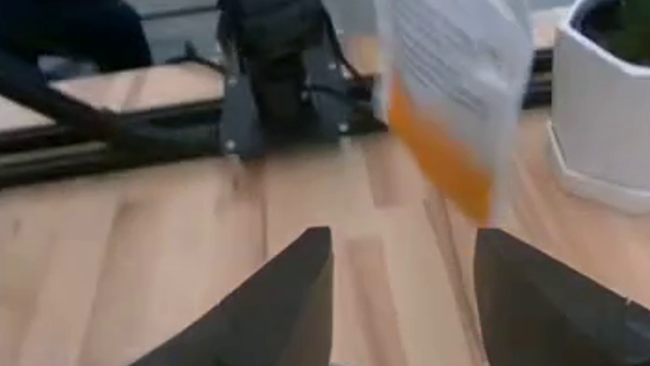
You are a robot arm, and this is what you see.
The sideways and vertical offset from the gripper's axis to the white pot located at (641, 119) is 19.2 centimetres right and 7.1 centimetres down.
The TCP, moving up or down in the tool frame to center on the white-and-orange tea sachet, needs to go 3.3 centimetres up.
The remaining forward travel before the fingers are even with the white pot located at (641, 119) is 30.6 centimetres.
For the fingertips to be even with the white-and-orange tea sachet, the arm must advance 6.3 centimetres.
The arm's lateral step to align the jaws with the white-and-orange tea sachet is 1.6 centimetres right.
